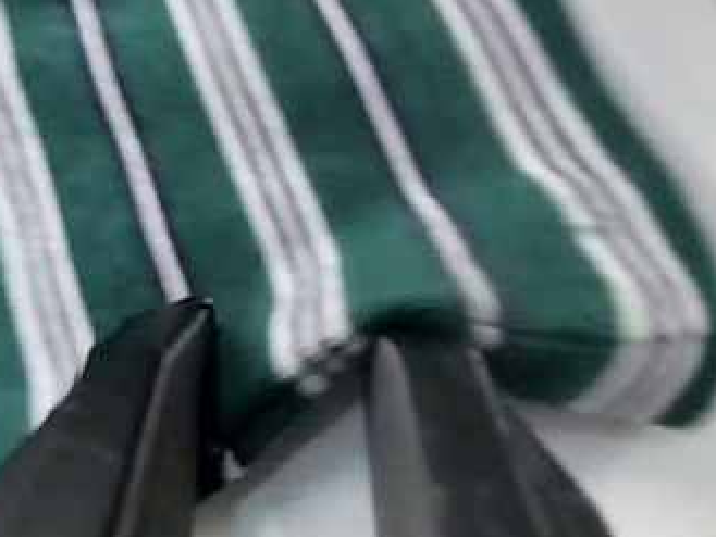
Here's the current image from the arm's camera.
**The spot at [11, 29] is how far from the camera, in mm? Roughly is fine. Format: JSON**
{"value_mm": 103}

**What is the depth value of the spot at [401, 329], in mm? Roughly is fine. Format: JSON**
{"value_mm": 84}

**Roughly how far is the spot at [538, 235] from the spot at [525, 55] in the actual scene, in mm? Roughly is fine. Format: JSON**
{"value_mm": 30}

